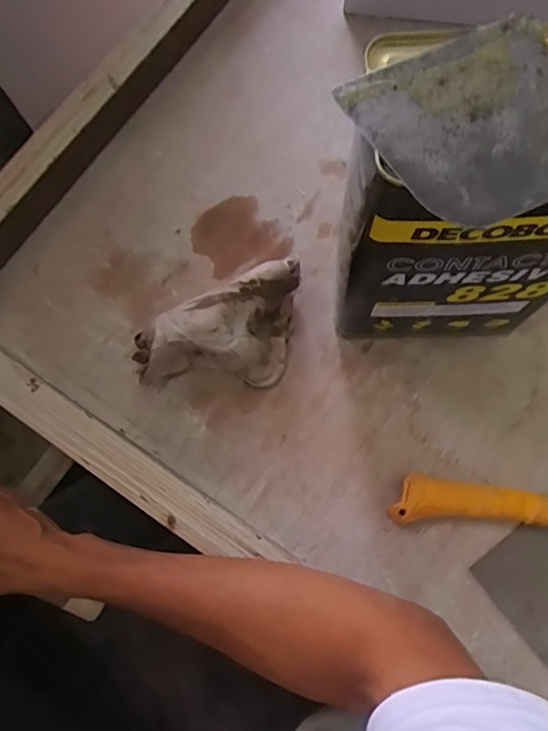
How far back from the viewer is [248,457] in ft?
1.517

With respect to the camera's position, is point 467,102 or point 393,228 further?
point 393,228

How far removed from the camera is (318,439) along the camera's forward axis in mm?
465

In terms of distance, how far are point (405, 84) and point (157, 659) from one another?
1.516 ft

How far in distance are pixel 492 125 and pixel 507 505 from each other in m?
0.294

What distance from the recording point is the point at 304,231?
51.7 centimetres

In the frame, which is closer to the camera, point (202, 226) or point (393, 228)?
point (393, 228)

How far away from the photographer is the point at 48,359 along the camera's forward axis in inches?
19.71

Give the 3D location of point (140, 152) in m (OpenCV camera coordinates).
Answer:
(-0.133, -0.213, 0.538)

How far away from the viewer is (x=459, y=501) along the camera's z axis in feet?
1.408

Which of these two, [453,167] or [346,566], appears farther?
[346,566]

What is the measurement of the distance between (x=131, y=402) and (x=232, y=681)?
24.9 centimetres

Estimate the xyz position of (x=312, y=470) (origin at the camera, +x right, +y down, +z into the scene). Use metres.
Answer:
(0.032, 0.090, 0.458)

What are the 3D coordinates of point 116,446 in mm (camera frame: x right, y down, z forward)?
(-126, 65, 430)

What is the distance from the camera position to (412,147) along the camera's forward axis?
0.839 feet

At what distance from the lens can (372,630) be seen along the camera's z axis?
1.033ft

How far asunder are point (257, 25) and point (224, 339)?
39.9 centimetres

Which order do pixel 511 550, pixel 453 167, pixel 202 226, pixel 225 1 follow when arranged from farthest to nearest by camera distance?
pixel 225 1, pixel 202 226, pixel 511 550, pixel 453 167

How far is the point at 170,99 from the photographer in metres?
0.563

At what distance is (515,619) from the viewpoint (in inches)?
16.47

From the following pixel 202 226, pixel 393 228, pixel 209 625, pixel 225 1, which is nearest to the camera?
pixel 393 228

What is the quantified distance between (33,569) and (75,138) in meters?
0.385

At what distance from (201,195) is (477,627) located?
1.485 feet
